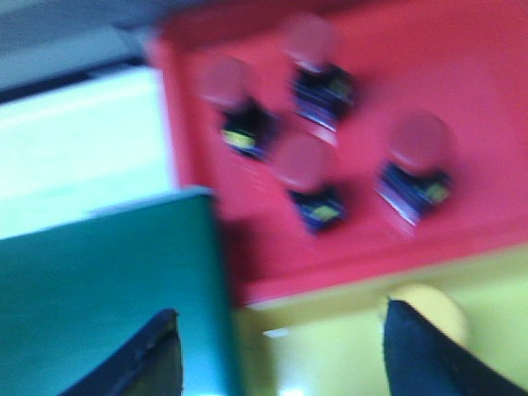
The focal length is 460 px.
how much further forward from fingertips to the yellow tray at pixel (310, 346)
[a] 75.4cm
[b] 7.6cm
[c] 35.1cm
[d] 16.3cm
[d]
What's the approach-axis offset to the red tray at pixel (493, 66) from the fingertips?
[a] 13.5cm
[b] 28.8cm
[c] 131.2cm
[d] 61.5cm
[b]
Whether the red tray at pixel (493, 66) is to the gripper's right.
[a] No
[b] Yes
[b]
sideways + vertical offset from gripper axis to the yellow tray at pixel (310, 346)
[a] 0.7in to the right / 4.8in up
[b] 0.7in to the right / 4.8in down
[b]
